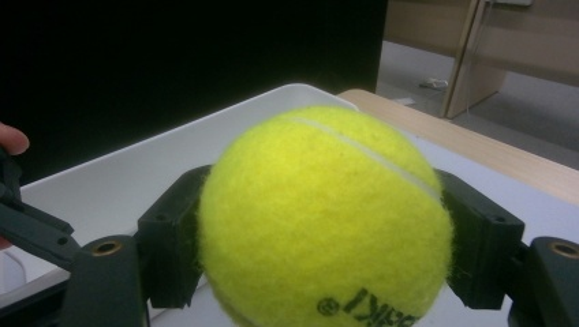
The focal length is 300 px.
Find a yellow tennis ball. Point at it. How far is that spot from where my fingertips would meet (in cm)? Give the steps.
Where the fingertips would meet: at (312, 180), depth ≈ 11.2 cm
Yellow tennis ball: at (327, 226), depth ≈ 5.8 cm
Forward = object depth - fingertip depth = 5.8 - 11.2 = -5.4 cm
Right of the fingertips ≈ -0.1 cm
Down from the fingertips ≈ 0.6 cm
Distance = √(forward² + right² + down²) = √((-5.4)² + (-0.1)² + 0.6²) = 5.4 cm
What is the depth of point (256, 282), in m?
0.063
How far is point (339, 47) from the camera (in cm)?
141.7
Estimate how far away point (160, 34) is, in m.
1.002
